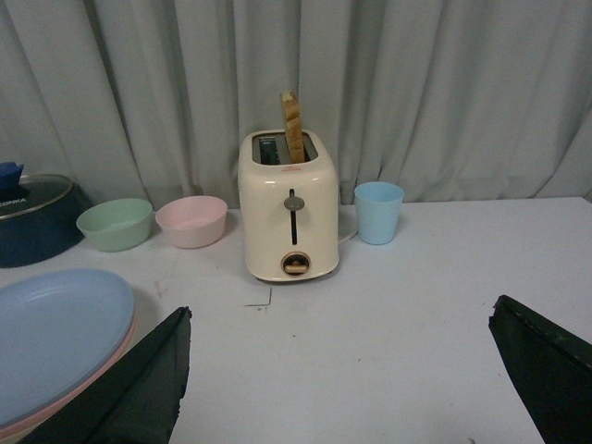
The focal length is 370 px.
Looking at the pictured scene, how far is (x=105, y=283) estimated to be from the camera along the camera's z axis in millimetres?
475

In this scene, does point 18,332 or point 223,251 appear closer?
point 18,332

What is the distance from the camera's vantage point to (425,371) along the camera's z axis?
1.265 ft

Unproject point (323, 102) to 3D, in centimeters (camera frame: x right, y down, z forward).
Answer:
(4.2, -19.5, 57.6)

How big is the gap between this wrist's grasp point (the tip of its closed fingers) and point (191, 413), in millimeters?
311

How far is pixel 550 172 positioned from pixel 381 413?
587 millimetres

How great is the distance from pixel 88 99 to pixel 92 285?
0.962 ft

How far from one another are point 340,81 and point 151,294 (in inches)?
16.37

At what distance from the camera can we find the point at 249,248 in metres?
0.495

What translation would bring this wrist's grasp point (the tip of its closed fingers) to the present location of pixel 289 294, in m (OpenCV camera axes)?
(-0.018, 0.068, 0.393)

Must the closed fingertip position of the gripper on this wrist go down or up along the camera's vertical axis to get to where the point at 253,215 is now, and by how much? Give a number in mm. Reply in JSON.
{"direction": "up", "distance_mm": 37}

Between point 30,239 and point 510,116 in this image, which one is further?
point 510,116

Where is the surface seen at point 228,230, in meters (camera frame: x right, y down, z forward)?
(-0.119, 0.007, 0.643)

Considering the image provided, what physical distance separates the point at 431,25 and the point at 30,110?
0.632 metres

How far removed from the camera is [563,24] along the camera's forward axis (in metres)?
0.541

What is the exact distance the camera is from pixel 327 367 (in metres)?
0.390

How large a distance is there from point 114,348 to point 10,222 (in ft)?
1.023

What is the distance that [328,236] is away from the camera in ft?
1.587

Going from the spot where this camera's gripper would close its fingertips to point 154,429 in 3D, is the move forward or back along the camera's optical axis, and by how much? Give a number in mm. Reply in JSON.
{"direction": "back", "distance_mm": 21}

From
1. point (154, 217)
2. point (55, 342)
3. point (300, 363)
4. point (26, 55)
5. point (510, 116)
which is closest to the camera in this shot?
point (300, 363)

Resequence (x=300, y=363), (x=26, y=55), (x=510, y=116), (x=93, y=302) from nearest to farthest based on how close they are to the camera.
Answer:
(x=300, y=363) < (x=93, y=302) < (x=26, y=55) < (x=510, y=116)

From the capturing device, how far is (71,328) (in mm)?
443

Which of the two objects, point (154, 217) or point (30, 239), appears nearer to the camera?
point (30, 239)

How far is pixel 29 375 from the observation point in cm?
38.9

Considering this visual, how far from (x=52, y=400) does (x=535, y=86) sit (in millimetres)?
757

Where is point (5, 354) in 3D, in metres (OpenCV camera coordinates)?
(-0.330, 0.145, 0.414)

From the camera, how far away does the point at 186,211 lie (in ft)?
2.140
